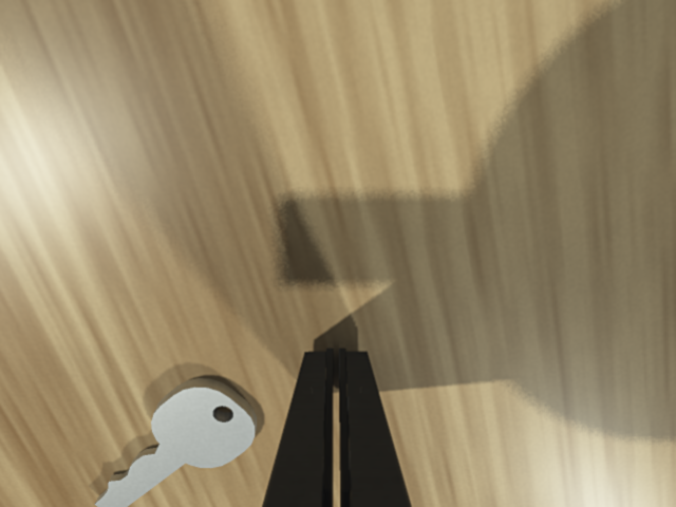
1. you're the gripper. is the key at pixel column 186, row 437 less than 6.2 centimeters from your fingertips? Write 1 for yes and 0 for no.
1
